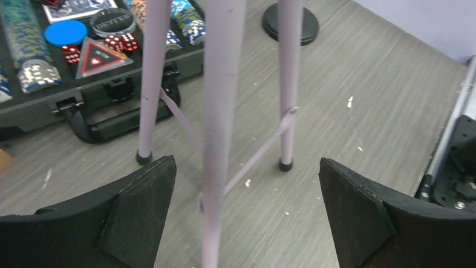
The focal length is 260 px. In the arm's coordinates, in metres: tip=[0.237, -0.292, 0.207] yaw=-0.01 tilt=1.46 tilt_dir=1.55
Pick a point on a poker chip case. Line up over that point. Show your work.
Poker chip case: pixel (69, 102)
Going straight down, the gripper lands at: (226, 237)
Offset right in the image ≈ -0.195 m
Offset up in the image ≈ 0.130 m
Image right, in the arm's axes = (cos(yaw), sin(yaw)) = (cos(-0.01), sin(-0.01)) = (1.000, -0.010)
Image up, in the arm's axes = (-sin(yaw), cos(yaw)) = (0.010, 1.000)
Move = offset right × image right + offset up × image up = -0.195 × (1.000, -0.010) + 0.130 × (0.010, 1.000) = (-0.194, 0.132) m
New position = tip + move = (0.237, -0.292) + (-0.194, 0.132) = (0.043, -0.160) m
Distance to move = √((-0.194)² + 0.132²) = 0.235 m
Lined up before the move (within 0.02 m)? 0.235 ≥ 0.02, so no
